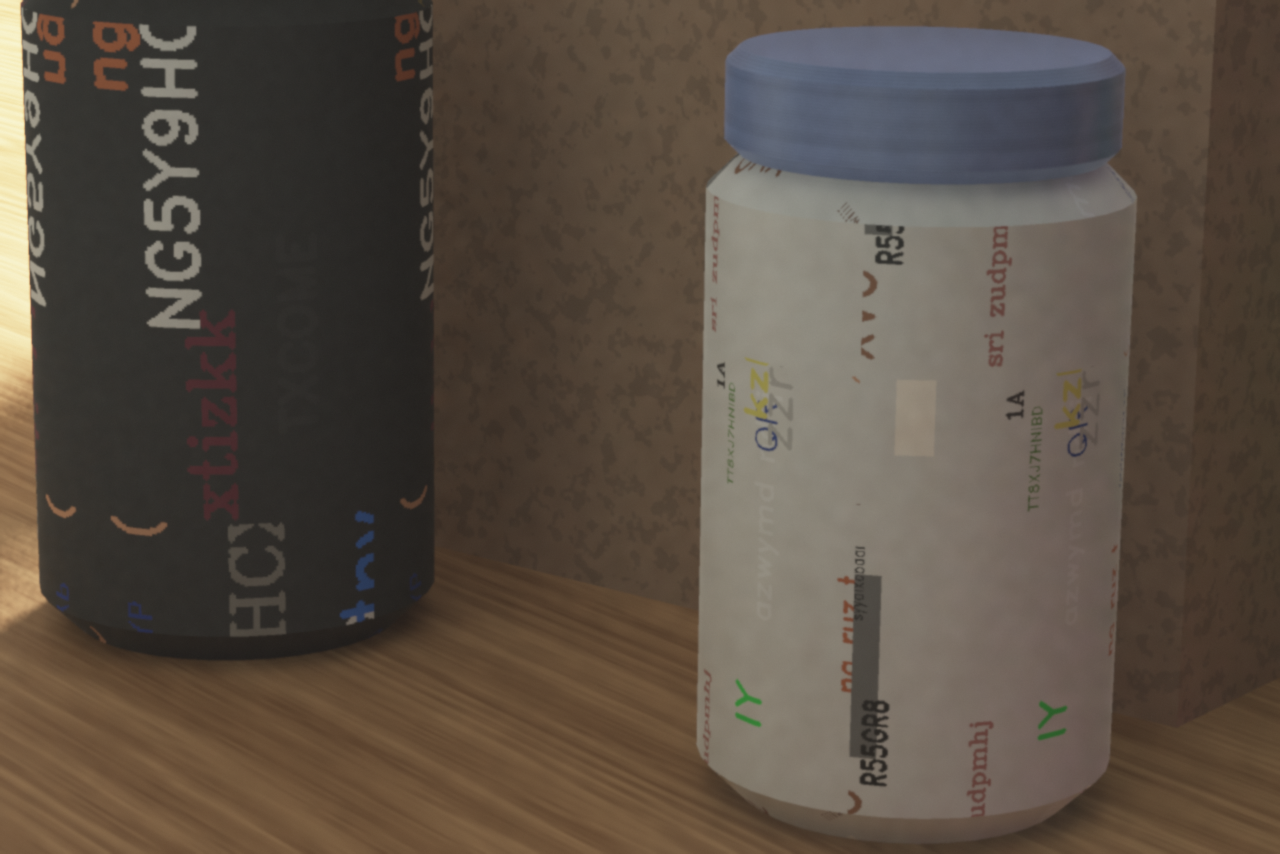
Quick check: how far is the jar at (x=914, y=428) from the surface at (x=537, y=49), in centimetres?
15.5 cm
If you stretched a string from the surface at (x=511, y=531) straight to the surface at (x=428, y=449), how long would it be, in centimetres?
4.6 cm
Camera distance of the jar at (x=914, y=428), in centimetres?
43.8 cm
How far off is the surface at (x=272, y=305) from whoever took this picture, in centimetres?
51.7 cm
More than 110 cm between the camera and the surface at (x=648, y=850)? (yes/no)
No
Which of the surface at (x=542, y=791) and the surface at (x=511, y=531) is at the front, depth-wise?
The surface at (x=542, y=791)
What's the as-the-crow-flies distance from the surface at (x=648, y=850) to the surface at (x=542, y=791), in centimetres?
2.8 cm
